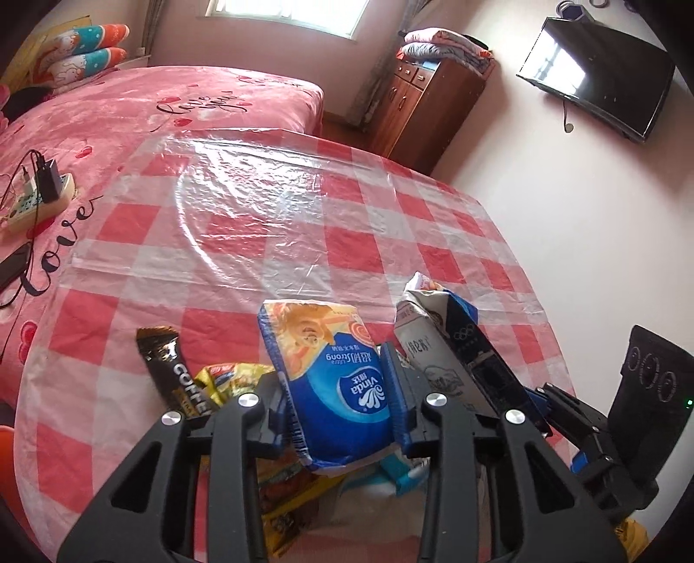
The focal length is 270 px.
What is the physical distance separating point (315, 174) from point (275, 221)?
0.384ft

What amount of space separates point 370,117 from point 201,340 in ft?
8.020

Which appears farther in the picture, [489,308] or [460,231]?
[460,231]

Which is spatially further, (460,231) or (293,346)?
(460,231)

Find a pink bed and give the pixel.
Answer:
[130,108]

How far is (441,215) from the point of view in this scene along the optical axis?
1.239ft

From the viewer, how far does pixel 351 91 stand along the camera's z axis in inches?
78.40

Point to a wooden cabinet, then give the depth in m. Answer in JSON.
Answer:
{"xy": [429, 108], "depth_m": 1.203}

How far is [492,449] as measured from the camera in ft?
0.200

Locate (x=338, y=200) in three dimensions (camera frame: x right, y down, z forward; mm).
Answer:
(-5, -97, 304)

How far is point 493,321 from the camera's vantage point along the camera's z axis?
26.9cm

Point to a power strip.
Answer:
[35,197]

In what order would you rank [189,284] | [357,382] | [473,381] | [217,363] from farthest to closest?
[189,284], [217,363], [473,381], [357,382]

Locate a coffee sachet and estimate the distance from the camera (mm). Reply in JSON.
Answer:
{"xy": [174, 372], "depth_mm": 122}

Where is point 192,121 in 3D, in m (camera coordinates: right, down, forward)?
(-0.380, -0.407, 0.499)

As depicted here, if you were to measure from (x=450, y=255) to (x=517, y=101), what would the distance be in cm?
117.3

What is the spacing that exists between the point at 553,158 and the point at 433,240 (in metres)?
0.853

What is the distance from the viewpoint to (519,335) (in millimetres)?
272

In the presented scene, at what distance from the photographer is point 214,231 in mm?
213

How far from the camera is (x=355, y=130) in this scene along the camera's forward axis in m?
2.198

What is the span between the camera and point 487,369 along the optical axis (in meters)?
0.115

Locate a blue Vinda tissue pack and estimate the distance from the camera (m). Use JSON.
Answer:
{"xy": [334, 381], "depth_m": 0.091}
